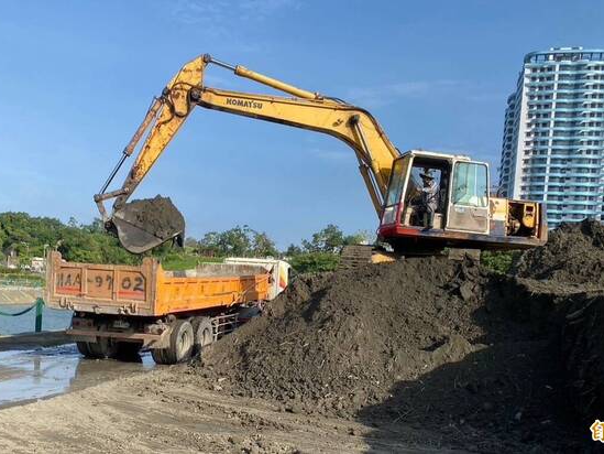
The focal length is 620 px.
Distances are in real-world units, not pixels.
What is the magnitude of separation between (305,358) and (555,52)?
40.4 feet

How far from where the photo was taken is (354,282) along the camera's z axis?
10.8 m

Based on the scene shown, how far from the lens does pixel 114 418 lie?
714 cm

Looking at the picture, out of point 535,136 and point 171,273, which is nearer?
point 171,273

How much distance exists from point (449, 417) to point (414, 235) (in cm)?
531

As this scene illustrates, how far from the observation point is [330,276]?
12.3 meters

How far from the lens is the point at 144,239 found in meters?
12.5

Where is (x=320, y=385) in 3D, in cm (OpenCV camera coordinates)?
(24, 210, 835)

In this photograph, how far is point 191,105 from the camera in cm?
1356

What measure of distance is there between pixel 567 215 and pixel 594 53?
4273 mm

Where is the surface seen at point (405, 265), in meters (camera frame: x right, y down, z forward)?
(1.82, 0.67, 11.22)

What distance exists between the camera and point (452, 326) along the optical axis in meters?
9.56

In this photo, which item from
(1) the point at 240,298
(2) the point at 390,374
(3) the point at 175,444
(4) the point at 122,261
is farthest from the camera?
(4) the point at 122,261

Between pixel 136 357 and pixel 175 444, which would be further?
pixel 136 357

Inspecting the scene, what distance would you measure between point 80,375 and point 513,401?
703 cm

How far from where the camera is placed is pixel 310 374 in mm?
8612

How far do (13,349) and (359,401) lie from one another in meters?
9.15

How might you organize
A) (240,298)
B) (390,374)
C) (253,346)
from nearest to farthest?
(390,374), (253,346), (240,298)

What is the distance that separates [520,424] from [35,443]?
17.1 ft

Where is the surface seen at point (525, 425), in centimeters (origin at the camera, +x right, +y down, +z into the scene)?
(247, 221, 716)

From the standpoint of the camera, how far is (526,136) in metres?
17.0

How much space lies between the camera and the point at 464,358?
335 inches

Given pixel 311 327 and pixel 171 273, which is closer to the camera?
pixel 311 327
